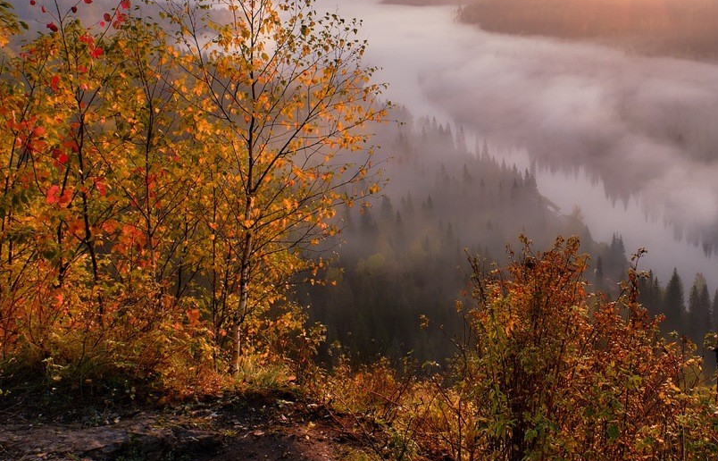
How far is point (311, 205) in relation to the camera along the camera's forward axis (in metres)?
17.1

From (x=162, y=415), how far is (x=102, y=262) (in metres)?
5.66

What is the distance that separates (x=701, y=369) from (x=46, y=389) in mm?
7839

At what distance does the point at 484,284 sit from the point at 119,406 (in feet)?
16.9

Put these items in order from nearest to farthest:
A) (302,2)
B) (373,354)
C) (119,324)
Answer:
(119,324), (302,2), (373,354)

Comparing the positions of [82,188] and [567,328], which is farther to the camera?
[82,188]

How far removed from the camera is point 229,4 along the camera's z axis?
14157 millimetres

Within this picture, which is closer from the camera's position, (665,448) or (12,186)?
(665,448)

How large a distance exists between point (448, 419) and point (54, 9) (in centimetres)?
1112

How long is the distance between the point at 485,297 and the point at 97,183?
8.45m

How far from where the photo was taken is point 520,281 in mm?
6759

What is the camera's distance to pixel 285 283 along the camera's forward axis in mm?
24362

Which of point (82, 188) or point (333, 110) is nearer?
point (82, 188)

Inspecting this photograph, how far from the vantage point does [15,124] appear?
38.8ft

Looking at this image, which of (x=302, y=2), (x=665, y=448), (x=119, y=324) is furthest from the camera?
(x=302, y=2)

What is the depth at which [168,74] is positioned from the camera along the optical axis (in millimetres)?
16820

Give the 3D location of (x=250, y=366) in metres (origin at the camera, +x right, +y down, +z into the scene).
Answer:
(-1.43, 2.01, 11.38)

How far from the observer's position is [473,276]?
721 centimetres

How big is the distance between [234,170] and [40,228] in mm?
6696

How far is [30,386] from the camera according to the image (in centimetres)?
990

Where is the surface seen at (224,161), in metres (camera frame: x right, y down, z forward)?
(-2.98, -1.78, 17.89)

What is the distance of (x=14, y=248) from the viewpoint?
13056mm

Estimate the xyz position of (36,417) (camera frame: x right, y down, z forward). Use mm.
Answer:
(-3383, 2024, 9158)
